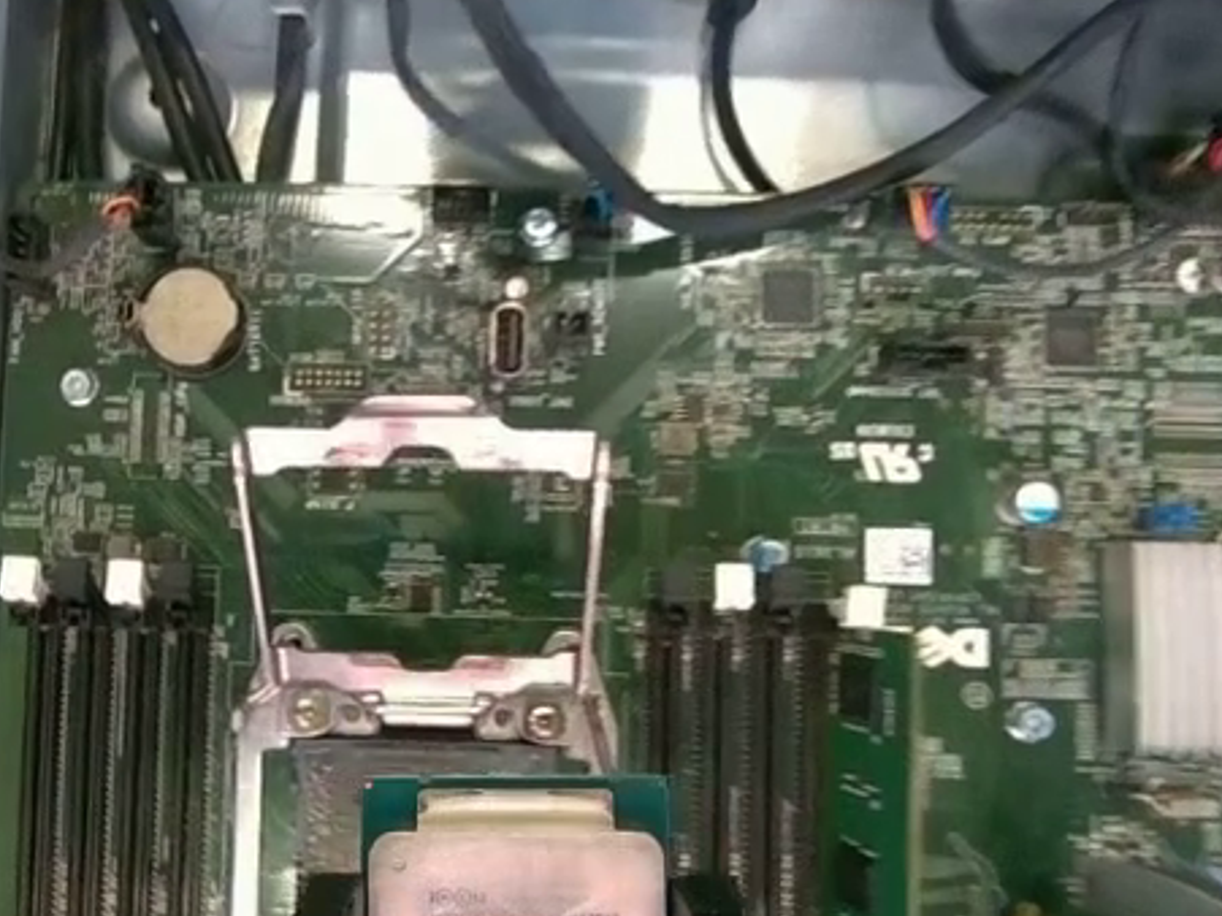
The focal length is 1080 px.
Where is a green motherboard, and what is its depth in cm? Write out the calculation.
Location: (879, 456)
Endpoints: (10, 607), (1110, 611)
Size in the image = √((1110 - 10)² + (611 - 607)²) = 1100 px
Real size ≈ 21.7 cm
Depth = focal length · real size / size in the image = 1080 · 21.7 / 1100 = 21.3 cm
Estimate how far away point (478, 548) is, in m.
0.218
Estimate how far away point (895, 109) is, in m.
0.237
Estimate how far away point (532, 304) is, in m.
0.220
